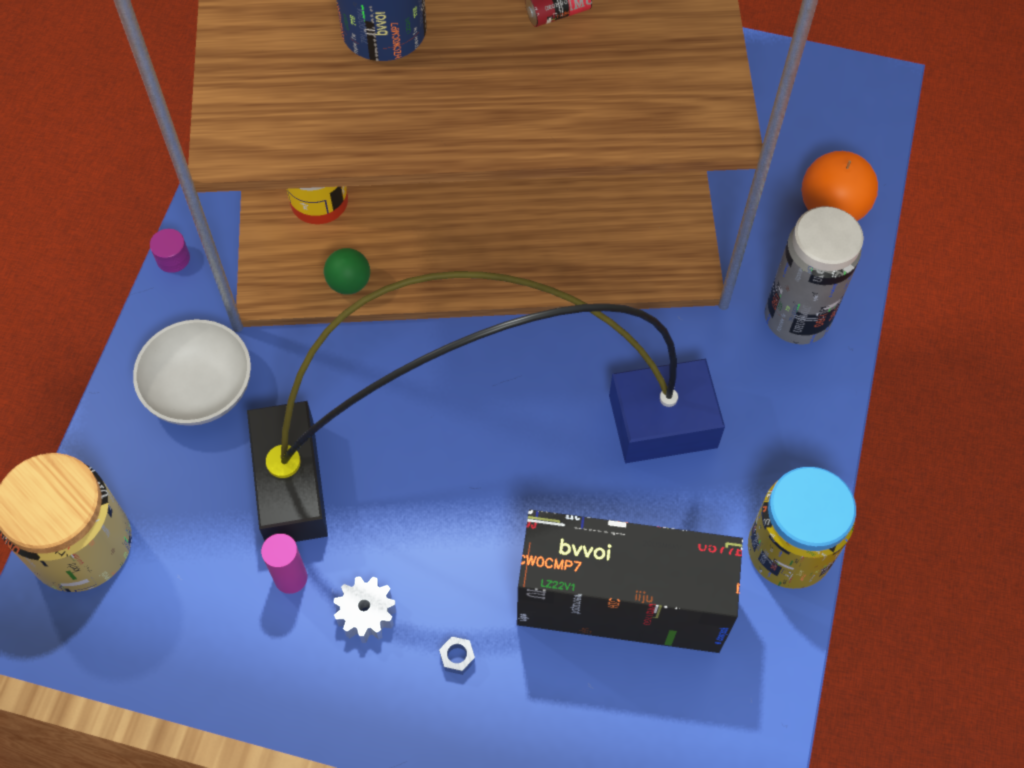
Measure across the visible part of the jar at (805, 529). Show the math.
Real size ≈ 7.1 cm
Edges: (761, 507), (842, 548)
Size in the image = √((842 − 761)² + (548 − 507)²) = 91 px
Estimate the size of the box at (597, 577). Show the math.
Real size ≈ 16.8 cm
Edges: (521, 567), (738, 596)
Size in the image = √((738 − 521)² + (596 − 567)²) = 219 px
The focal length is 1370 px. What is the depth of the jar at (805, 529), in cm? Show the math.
Distance from the camera = focal length × real size ÷ size in the image = 1370 × 7.1 ÷ 91 = 106.9 cm
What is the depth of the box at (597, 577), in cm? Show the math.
Distance from the camera = focal length × real size ÷ size in the image = 1370 × 16.8 ÷ 219 = 105.1 cm
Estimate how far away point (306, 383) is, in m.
1.242
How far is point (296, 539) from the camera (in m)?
1.166
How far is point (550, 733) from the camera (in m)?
1.100
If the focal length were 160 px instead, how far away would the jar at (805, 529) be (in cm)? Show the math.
Distance from the camera = focal length × real size ÷ size in the image = 160 × 7.1 ÷ 91 = 12.5 cm
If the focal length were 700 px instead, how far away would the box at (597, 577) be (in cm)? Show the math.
Distance from the camera = focal length × real size ÷ size in the image = 700 × 16.8 ÷ 219 = 53.7 cm
